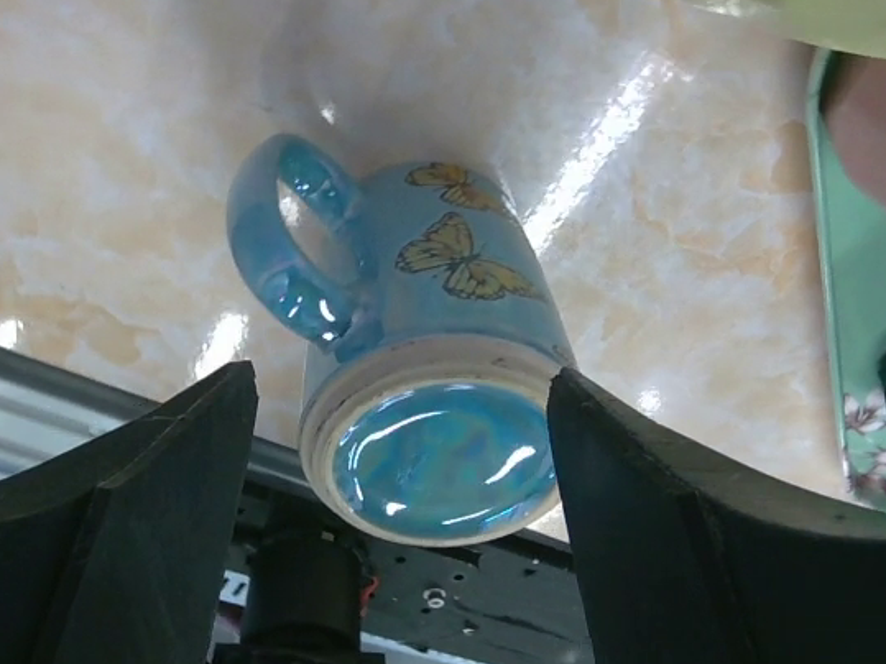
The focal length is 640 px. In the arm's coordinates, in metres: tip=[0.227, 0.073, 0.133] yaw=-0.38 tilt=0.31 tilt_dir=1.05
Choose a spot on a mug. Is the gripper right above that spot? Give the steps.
Mug: pixel (438, 350)
Where the gripper would land: (395, 349)
Offset right in the image ≈ 0.010 m
Offset up in the image ≈ 0.001 m
Image right, in the arm's axes = (cos(yaw), sin(yaw)) = (cos(-0.38), sin(-0.38)) = (0.929, -0.371)
Image up, in the arm's axes = (-sin(yaw), cos(yaw)) = (0.371, 0.929)
Move = offset right * image right + offset up * image up = 0.010 * (0.929, -0.371) + 0.001 * (0.371, 0.929) = (0.010, -0.003) m
Target = tip + move = (0.227, 0.073) + (0.010, -0.003) = (0.237, 0.070) m
Length of the move = sqrt(0.010^2 + (-0.003)^2) = 0.010 m
Lined up (within 0.02 m)? 0.010 < 0.02, so yes
